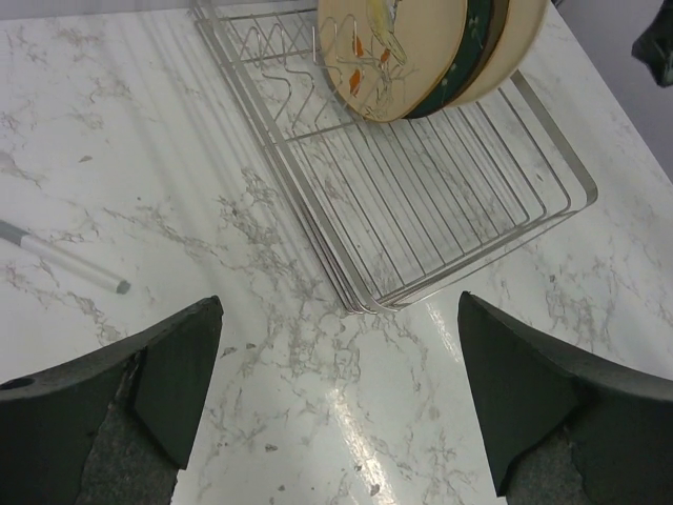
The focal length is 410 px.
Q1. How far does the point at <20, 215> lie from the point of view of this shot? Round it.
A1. approximately 36 cm

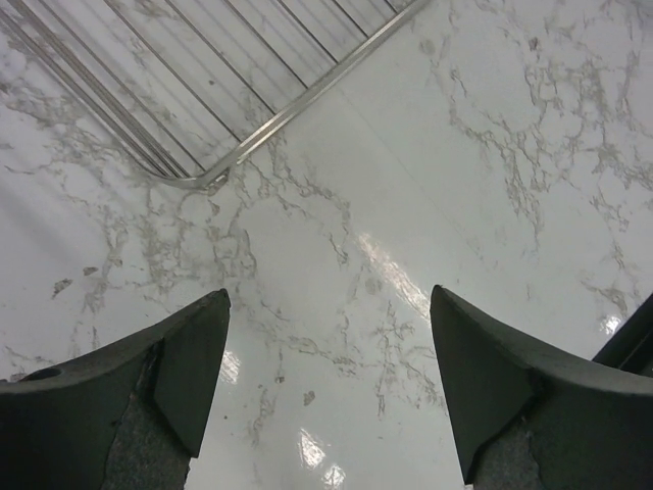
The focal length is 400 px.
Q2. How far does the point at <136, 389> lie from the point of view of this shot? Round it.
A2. approximately 8 cm

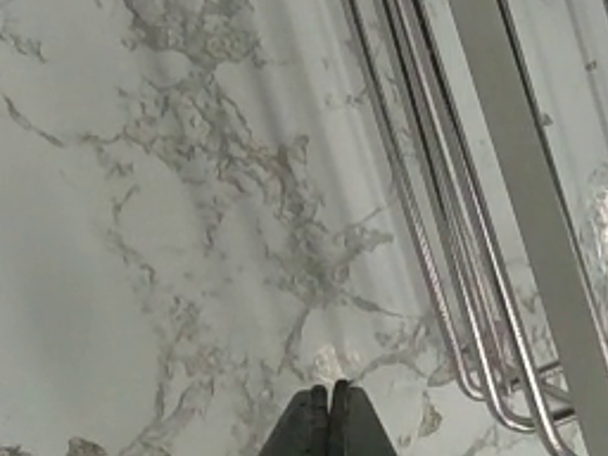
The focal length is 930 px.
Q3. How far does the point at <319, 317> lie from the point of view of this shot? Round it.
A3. approximately 25 cm

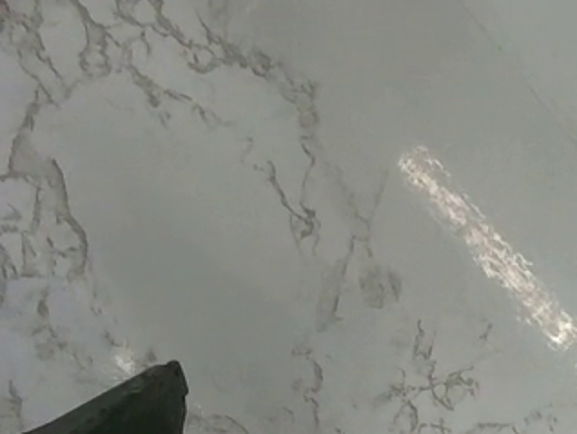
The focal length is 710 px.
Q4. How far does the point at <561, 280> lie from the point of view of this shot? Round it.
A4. approximately 22 cm

